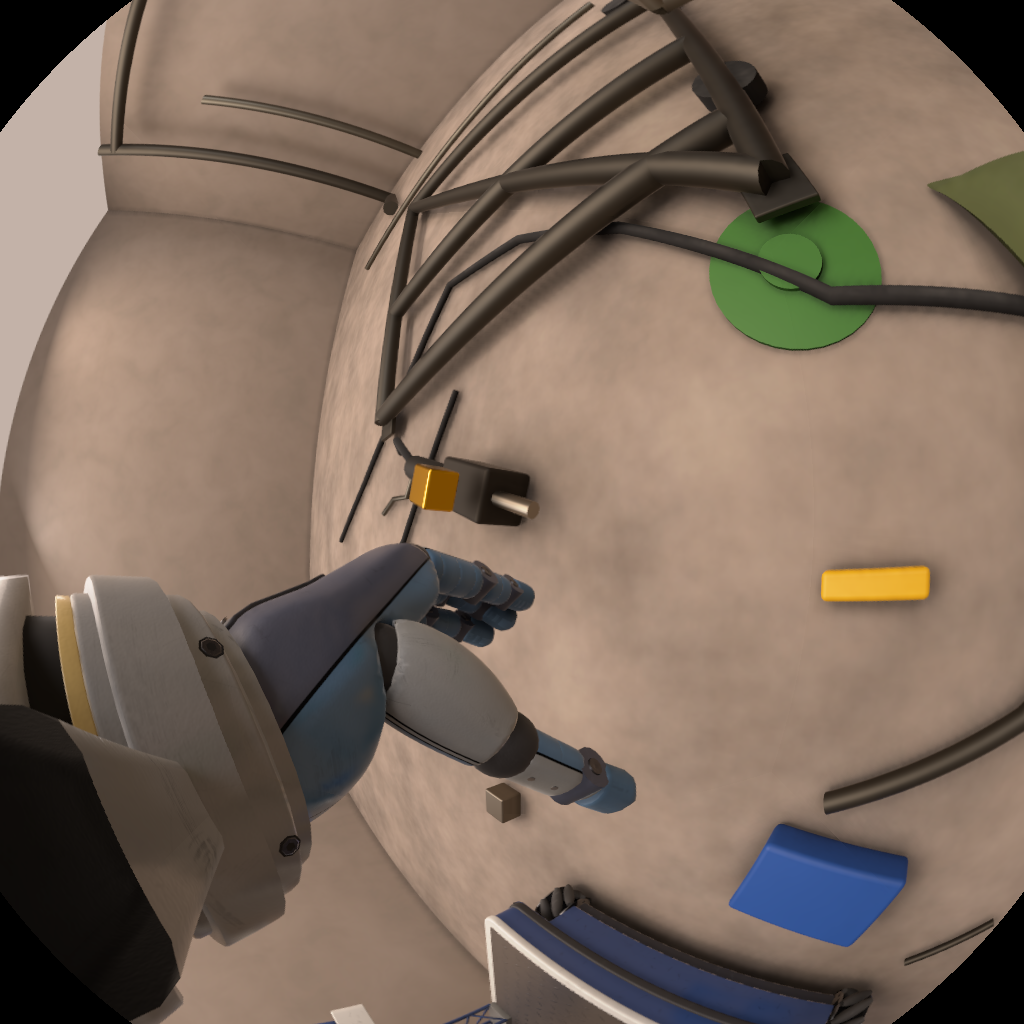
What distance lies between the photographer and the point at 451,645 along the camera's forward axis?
0.264ft

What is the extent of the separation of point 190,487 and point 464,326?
2347mm

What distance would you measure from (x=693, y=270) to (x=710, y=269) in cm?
3.3

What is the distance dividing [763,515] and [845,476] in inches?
3.85

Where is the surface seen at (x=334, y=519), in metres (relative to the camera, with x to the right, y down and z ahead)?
(-0.889, 0.038, 1.785)

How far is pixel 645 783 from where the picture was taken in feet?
1.30

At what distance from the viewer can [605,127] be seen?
0.51m

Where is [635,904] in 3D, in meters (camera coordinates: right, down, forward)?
(0.191, 0.607, 0.348)

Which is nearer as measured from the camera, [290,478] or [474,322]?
[474,322]

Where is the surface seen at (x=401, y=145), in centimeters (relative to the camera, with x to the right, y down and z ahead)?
(-71.4, -236.8, 160.2)

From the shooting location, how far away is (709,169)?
0.942ft

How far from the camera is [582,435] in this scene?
0.55 meters

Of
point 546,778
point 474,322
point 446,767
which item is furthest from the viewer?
point 446,767

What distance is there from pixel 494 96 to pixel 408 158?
127.4 centimetres

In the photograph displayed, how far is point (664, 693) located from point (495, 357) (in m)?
0.67

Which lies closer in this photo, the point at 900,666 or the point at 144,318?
the point at 900,666

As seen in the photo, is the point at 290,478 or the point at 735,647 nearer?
the point at 735,647

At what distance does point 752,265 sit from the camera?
1.033 feet

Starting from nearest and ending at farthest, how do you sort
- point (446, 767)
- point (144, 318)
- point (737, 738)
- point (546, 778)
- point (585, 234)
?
point (546, 778) < point (737, 738) < point (585, 234) < point (446, 767) < point (144, 318)

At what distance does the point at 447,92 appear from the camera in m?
1.31

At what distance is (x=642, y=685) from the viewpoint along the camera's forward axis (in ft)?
1.41

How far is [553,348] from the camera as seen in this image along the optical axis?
1.989ft

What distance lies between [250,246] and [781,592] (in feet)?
12.47
